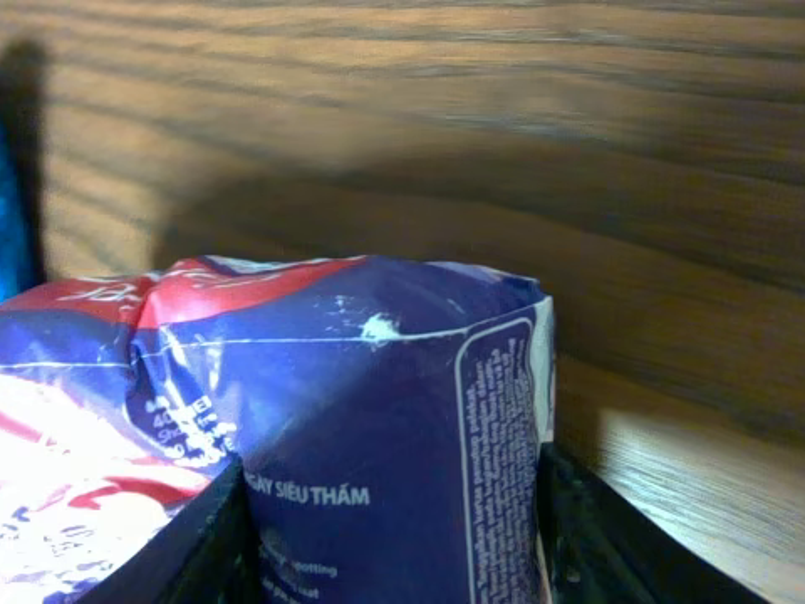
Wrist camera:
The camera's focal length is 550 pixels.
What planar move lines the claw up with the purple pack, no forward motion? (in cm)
0.4 centimetres left and 3.3 centimetres up
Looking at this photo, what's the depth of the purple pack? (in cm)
roughly 7.2 centimetres
